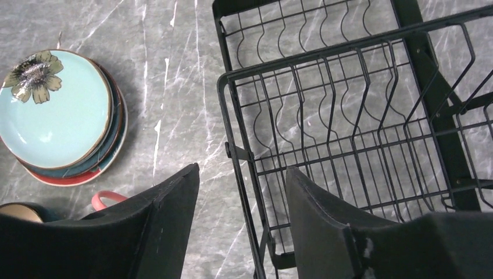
- Does the rack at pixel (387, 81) appear on the right-hand side relative to the gripper? (Y/N)
= Y
- How far would the fingers have to move in a straight line to touch the pink mug? Use centimeters. Digits only.
= 31.8
- How far ahead, along the approach direction, is the rack from the gripper fingers? Use centimeters. Digits only.
= 24.5
